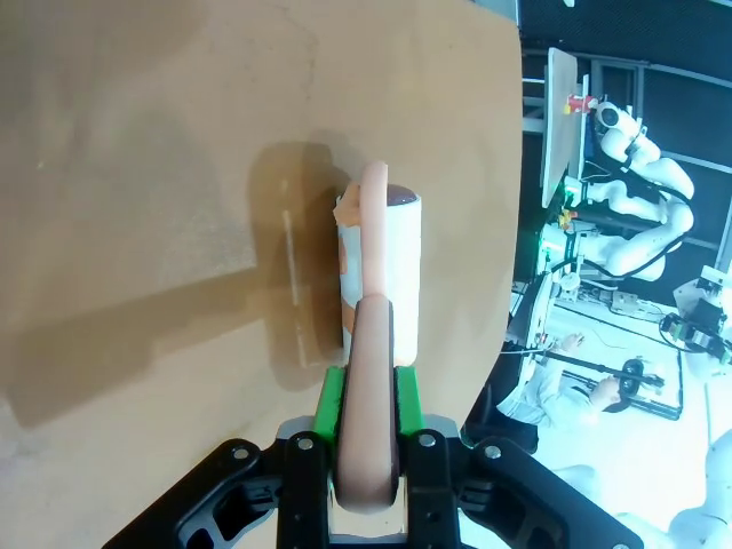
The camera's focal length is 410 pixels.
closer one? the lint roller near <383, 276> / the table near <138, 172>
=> the table
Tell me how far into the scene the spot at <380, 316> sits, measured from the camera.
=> 16.0 centimeters
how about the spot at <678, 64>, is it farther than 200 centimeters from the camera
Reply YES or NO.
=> YES
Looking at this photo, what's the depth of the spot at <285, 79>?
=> 17.2 centimeters
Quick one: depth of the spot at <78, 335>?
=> 11.5 centimeters
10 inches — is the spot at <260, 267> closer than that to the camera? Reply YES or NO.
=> YES
